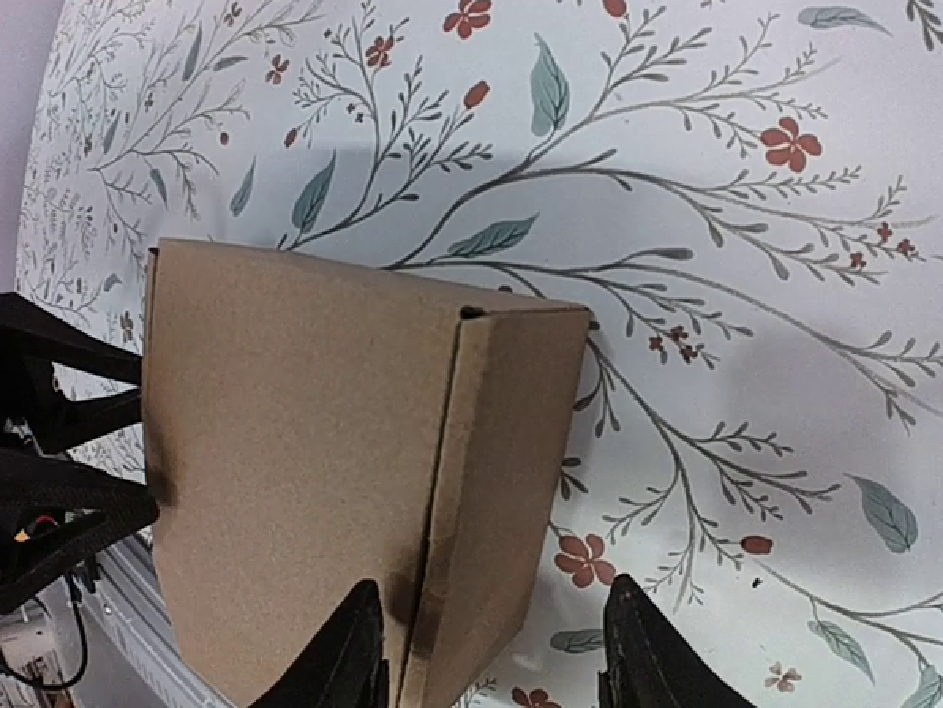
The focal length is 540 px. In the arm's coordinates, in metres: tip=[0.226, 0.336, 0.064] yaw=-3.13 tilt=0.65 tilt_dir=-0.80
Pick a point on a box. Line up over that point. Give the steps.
Box: at (351, 422)
Where the gripper would land: (581, 518)
Error right in the picture ≈ -0.024 m
Error up in the picture ≈ 0.035 m
Picture right, in the arm's axes = (cos(yaw), sin(yaw)) = (cos(-3.13), sin(-3.13)) = (-1.000, -0.012)
Picture up, in the arm's axes = (-sin(yaw), cos(yaw)) = (0.012, -1.000)
Move = error right × picture right + error up × picture up = -0.024 × (-1.000, -0.012) + 0.035 × (0.012, -1.000) = (0.024, -0.035) m
New position = tip + move = (0.226, 0.336) + (0.024, -0.035) = (0.250, 0.301) m
Length of the move = √(0.024² + (-0.035)²) = 0.042 m
Lined up before the move (within 0.02 m)? 0.042 ≥ 0.02, so no
